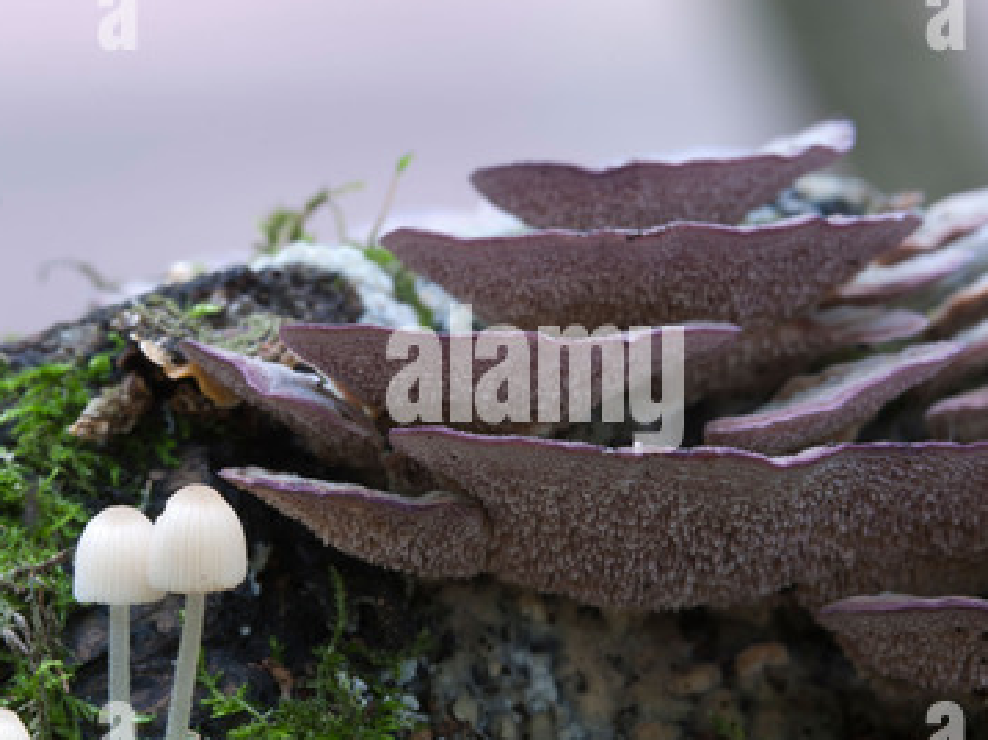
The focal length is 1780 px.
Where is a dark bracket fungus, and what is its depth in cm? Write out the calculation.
Location: (652, 269)
Edges: (404, 263), (917, 225)
Size in the image = sqrt((917 - 404)**2 + (263 - 225)**2) = 514 px
Physical size ~ 5.6 cm
Depth = focal length * physical size / size in the image = 1780 * 5.6 / 514 = 19.4 cm
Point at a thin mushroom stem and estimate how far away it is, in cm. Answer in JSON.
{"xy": [180, 697], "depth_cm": 17.4}
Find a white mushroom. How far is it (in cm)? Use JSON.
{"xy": [194, 575], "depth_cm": 16.7}
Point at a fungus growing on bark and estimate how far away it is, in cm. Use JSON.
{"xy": [718, 512], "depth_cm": 18.7}
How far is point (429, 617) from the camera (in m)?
0.205
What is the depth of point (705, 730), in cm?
21.3
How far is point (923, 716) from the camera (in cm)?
21.7
